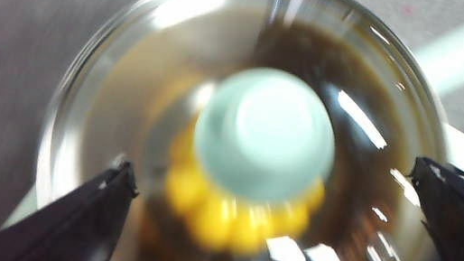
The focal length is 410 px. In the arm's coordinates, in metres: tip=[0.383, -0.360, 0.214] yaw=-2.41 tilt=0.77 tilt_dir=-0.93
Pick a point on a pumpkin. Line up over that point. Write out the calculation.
Pumpkin: at (224, 210)
Spot straight below the gripper: (276, 176)
Offset right in the picture ≈ -0.017 m
Offset up in the picture ≈ -0.008 m
Picture right, in the arm's axes = (cos(yaw), sin(yaw)) = (cos(-2.41), sin(-2.41)) = (-0.744, -0.668)
Picture up, in the arm's axes = (-sin(yaw), cos(yaw)) = (0.668, -0.744)
Move = offset right * picture right + offset up * picture up = -0.017 * (-0.744, -0.668) + (-0.008) * (0.668, -0.744) = (0.007, 0.017) m
Goal = tip + move = (0.383, -0.360) + (0.007, 0.017) = (0.390, -0.343) m
Distance to move = sqrt(0.007^2 + 0.017^2) = 0.018 m
Lined up to begin with (within 0.02 m)? 0.018 < 0.02, so yes
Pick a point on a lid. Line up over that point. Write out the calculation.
Lid: at (242, 129)
Spot straight below the gripper: (276, 176)
Offset right in the picture ≈ -0.011 m
Offset up in the picture ≈ 0.011 m
Picture right, in the arm's axes = (cos(yaw), sin(yaw)) = (cos(-2.41), sin(-2.41)) = (-0.744, -0.668)
Picture up, in the arm's axes = (-sin(yaw), cos(yaw)) = (0.668, -0.744)
Move = offset right * picture right + offset up * picture up = -0.011 * (-0.744, -0.668) + 0.011 * (0.668, -0.744) = (0.016, -0.001) m
Goal = tip + move = (0.383, -0.360) + (0.016, -0.001) = (0.399, -0.361) m
Distance to move = sqrt(0.016^2 + (-0.001)^2) = 0.016 m
Lined up to begin with (within 0.02 m)? 0.016 < 0.02, so yes
